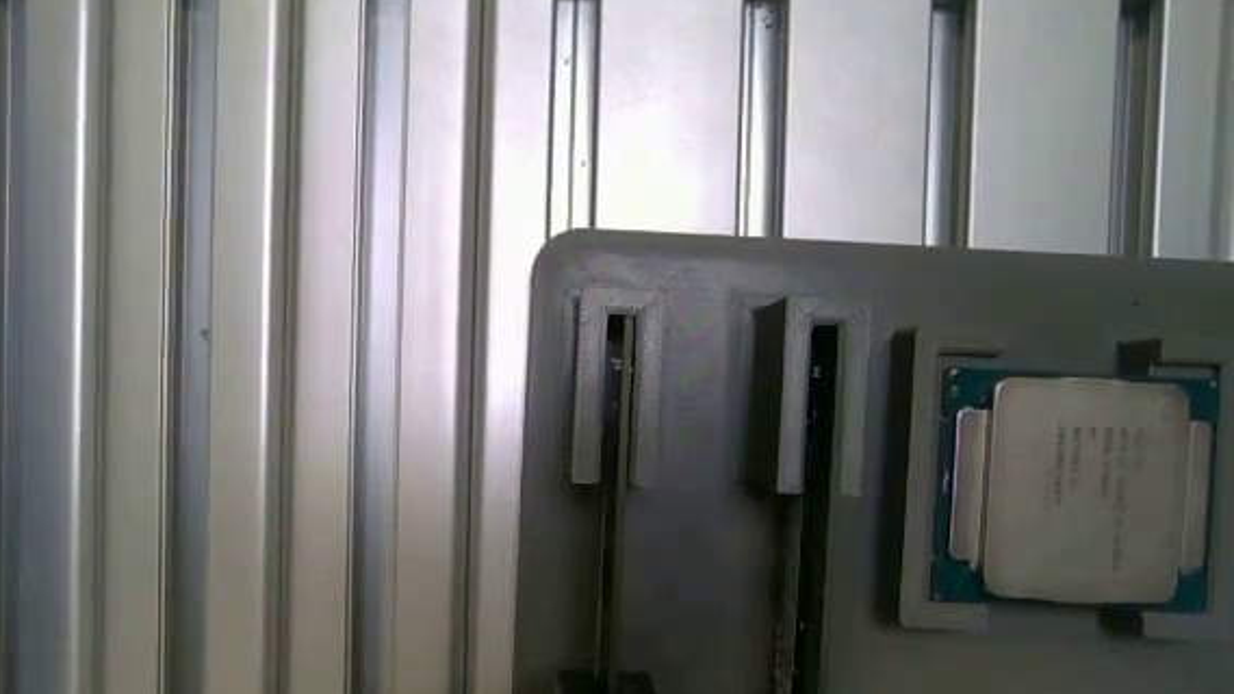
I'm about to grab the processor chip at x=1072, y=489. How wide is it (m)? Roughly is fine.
0.04 metres.
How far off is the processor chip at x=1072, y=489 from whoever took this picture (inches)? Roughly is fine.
6 inches.
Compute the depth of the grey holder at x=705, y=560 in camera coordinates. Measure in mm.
172 millimetres.
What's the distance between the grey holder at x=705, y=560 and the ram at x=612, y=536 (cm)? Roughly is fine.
2 centimetres.
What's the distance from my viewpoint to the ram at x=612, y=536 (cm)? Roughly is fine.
17 centimetres.
